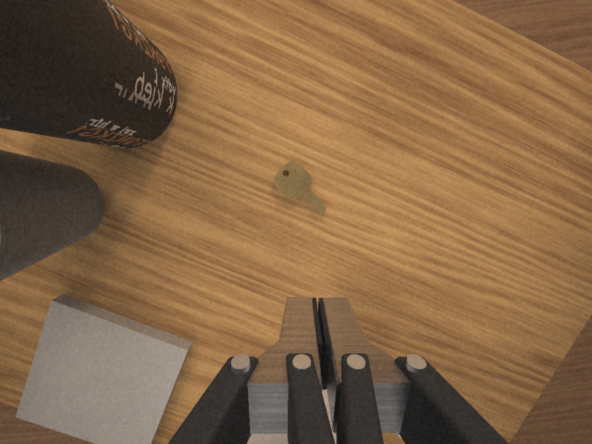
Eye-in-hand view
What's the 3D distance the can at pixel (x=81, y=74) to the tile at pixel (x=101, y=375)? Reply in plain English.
Looks like 18.9cm.
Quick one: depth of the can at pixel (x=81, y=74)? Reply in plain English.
Looks like 9.6cm.
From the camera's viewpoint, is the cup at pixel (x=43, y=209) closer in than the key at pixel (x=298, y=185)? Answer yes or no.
Yes.
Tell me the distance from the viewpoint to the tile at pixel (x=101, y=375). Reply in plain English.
The depth is 19.0cm.
